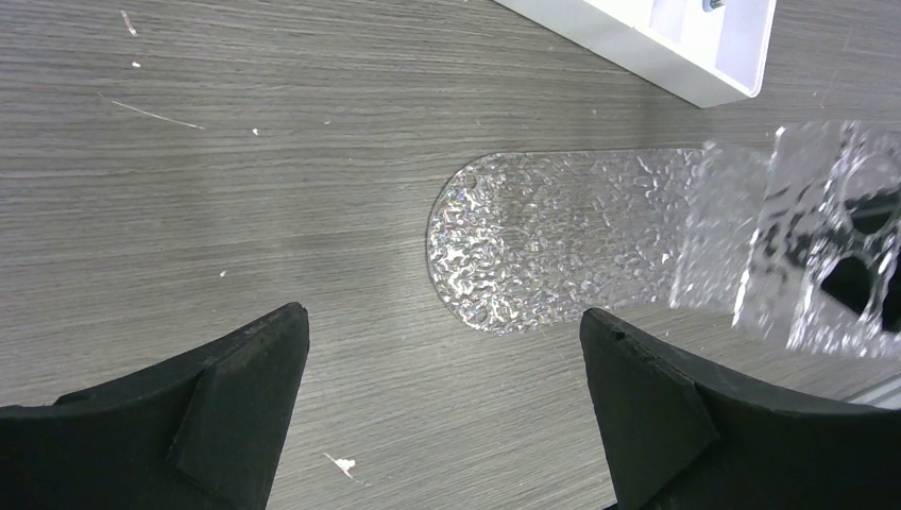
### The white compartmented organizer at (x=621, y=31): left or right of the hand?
right

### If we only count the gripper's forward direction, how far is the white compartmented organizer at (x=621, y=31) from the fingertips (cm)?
21.2 cm

